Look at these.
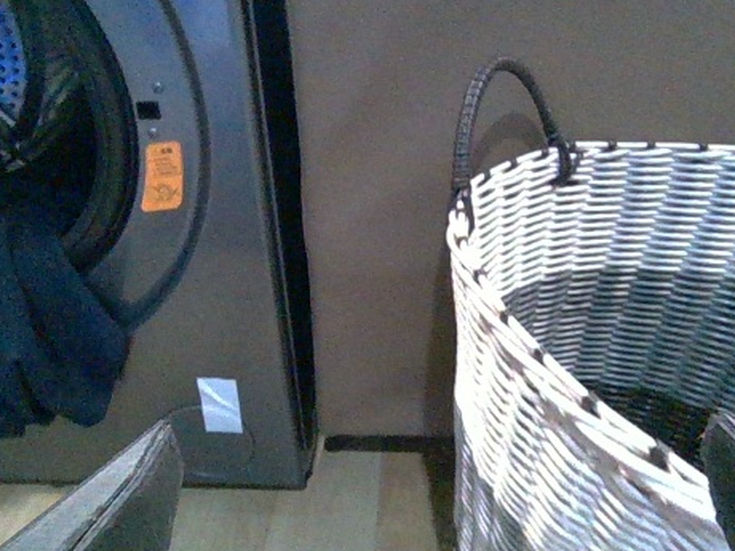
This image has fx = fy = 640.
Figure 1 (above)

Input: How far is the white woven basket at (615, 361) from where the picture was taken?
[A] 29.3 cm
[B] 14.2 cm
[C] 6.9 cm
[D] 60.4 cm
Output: D
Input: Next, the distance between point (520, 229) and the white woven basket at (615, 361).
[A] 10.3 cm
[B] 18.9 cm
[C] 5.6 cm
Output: B
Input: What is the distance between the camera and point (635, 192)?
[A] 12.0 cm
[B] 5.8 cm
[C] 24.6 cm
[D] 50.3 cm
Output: D
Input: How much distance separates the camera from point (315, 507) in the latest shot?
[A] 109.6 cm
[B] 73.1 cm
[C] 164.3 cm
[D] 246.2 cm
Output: B
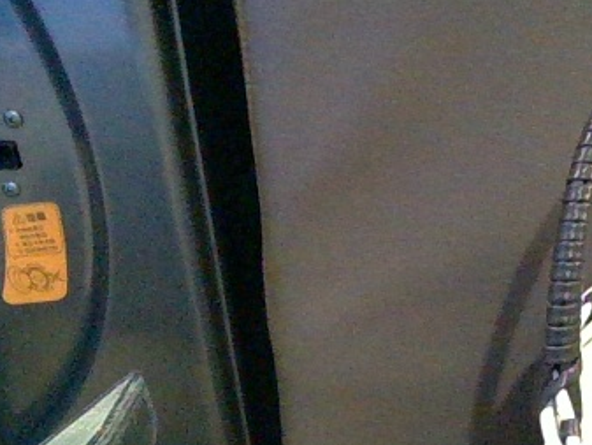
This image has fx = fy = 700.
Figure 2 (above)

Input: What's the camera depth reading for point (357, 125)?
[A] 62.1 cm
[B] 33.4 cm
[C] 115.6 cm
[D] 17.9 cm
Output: B
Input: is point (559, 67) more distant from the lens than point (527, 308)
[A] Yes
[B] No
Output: B
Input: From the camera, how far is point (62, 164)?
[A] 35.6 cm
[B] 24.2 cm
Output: A
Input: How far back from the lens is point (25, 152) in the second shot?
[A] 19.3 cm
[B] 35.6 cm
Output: B
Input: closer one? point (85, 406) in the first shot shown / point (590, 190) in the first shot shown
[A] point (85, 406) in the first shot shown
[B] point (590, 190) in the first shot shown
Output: B
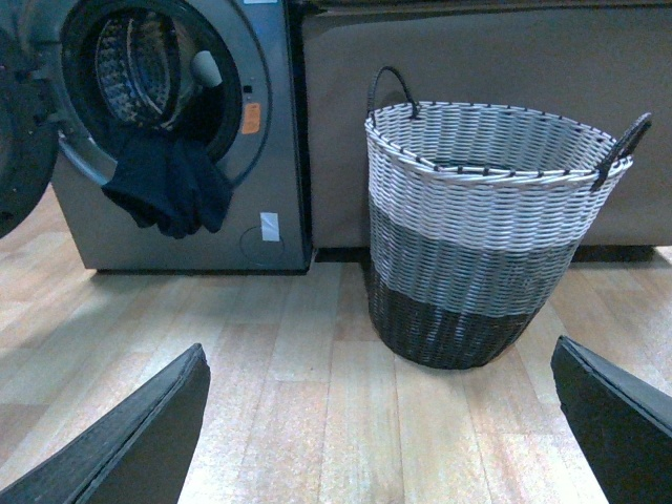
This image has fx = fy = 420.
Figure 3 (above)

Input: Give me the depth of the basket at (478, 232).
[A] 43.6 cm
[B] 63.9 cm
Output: B
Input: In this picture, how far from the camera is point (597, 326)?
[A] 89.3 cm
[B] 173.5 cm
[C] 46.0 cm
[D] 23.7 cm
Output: A
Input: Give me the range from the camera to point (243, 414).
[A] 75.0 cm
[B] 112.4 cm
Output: A
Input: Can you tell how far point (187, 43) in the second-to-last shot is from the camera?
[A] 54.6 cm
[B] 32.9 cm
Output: B
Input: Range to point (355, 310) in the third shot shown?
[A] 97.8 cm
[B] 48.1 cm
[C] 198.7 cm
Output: A
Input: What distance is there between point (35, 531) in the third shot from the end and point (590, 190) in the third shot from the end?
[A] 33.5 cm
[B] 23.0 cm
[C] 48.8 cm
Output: C
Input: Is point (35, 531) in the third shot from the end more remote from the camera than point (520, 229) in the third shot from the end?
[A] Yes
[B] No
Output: B
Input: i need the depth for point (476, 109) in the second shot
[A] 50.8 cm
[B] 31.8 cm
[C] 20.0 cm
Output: B
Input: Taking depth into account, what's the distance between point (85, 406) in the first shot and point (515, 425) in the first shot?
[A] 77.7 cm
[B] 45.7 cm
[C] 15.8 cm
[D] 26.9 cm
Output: B
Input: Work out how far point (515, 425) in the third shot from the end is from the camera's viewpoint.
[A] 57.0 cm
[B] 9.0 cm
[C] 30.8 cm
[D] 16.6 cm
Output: C
